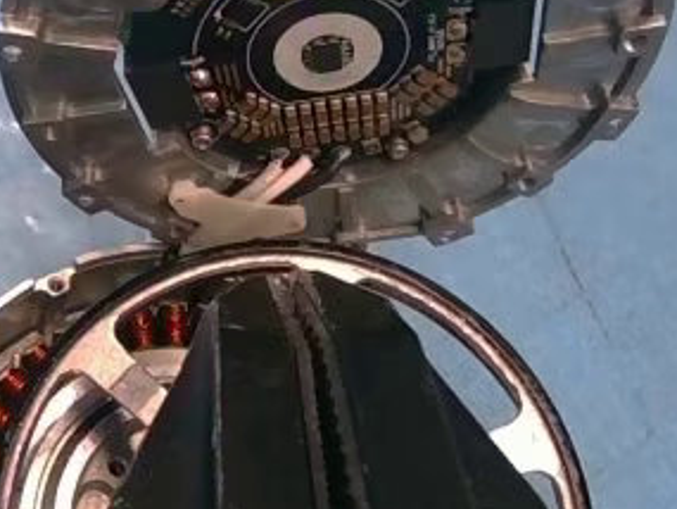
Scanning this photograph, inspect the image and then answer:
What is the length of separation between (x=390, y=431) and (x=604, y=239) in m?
0.182

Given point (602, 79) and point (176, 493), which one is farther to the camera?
point (602, 79)

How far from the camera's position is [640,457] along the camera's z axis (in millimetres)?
225

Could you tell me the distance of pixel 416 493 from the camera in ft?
0.226

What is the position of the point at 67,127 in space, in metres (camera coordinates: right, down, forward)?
(-0.040, -0.019, 0.134)

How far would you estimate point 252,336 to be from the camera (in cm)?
8.5

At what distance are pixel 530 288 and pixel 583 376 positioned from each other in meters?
0.023

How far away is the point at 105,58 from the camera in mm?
124

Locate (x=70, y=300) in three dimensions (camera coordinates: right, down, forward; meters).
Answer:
(-0.045, 0.008, 0.153)

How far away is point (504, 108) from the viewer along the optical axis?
0.470ft

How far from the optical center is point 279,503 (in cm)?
6.7

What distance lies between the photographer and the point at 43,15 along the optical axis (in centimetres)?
11.6

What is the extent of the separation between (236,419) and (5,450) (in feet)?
0.265

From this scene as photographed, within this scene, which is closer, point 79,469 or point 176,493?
point 176,493

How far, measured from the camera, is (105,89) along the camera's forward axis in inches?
5.10

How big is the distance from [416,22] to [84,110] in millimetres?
49

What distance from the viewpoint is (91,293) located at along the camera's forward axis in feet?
0.507

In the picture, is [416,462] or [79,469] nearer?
[416,462]

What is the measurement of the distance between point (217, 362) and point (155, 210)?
7.4 cm

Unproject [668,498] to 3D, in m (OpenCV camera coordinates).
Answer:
(0.072, 0.053, 0.224)

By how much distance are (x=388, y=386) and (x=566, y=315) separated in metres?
0.161
